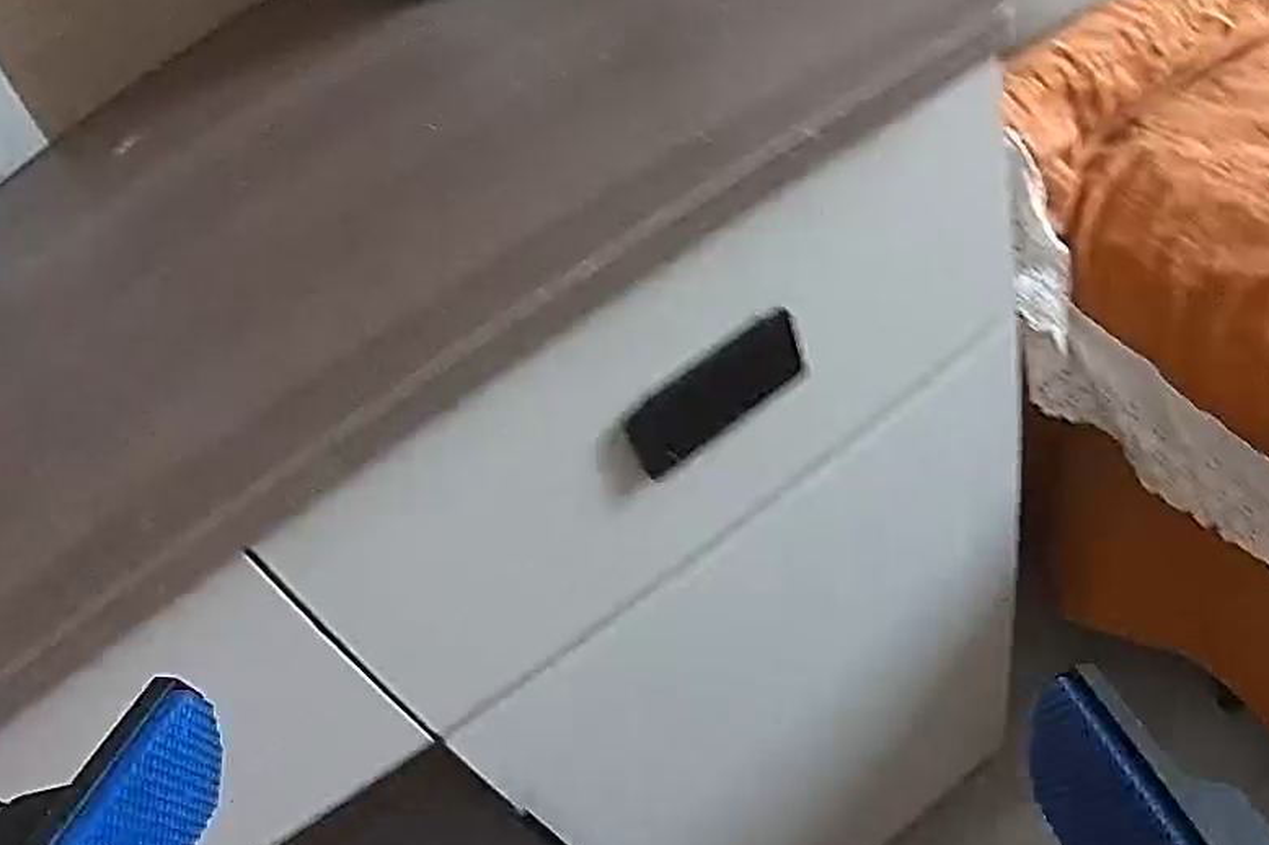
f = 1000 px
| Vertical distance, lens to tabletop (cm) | 17.0 |
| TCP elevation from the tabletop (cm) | 5.5 |
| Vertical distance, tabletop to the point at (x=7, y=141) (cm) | 1.9 |
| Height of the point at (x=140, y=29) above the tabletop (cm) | 2.9 |
